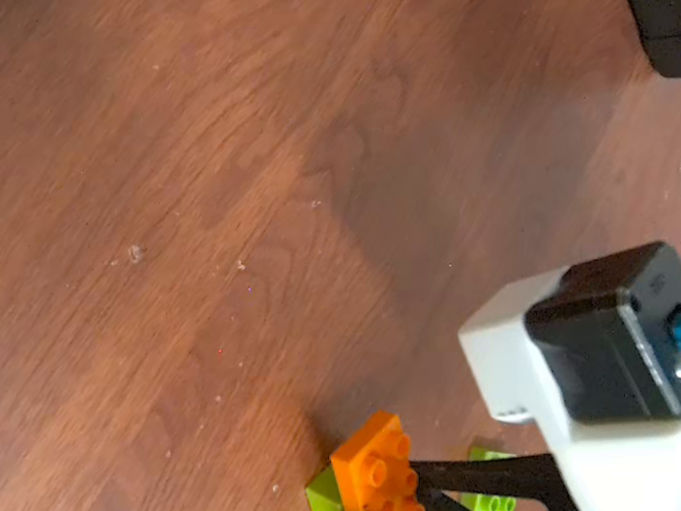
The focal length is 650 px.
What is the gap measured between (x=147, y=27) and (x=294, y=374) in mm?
137

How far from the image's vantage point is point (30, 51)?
0.177 m

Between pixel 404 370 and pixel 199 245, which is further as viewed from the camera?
pixel 404 370

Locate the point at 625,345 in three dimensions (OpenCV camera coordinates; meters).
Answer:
(0.070, 0.022, 0.187)

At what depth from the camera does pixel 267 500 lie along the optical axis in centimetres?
26.0

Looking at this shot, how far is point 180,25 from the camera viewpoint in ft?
0.704

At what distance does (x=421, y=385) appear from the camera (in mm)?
326

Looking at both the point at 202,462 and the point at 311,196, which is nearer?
the point at 202,462

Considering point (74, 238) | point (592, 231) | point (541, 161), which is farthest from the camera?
point (592, 231)

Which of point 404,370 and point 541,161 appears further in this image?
point 541,161

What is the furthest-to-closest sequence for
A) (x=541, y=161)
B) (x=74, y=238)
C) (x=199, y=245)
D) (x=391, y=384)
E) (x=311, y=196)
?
(x=541, y=161) → (x=391, y=384) → (x=311, y=196) → (x=199, y=245) → (x=74, y=238)

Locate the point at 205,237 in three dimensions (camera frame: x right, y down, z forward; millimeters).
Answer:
(-50, -6, 229)

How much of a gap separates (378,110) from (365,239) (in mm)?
52

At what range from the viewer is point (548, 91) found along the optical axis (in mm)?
390

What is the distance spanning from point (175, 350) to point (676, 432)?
0.147m

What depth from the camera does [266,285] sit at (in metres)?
0.251

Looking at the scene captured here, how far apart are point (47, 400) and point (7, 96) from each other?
0.288ft

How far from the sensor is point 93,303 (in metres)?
0.198

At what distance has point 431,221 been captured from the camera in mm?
323

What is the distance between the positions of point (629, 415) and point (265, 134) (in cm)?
14.2

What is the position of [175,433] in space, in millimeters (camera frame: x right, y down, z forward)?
(-60, 60, 226)

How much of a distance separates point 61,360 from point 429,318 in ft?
0.610

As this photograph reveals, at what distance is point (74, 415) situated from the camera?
0.196 m
